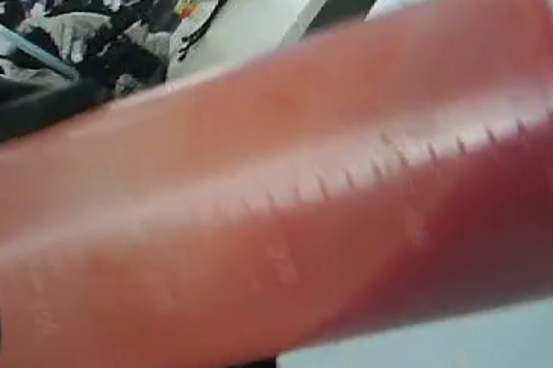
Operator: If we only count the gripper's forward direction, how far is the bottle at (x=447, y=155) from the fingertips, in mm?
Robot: The forward offset of the bottle at (x=447, y=155) from the gripper's fingertips along the tool axis is 24 millimeters.
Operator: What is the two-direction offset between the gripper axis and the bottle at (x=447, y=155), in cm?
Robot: To line the gripper up with the bottle at (x=447, y=155) in its own frame, it should move 2.8 centimeters to the right and 2.1 centimeters up.
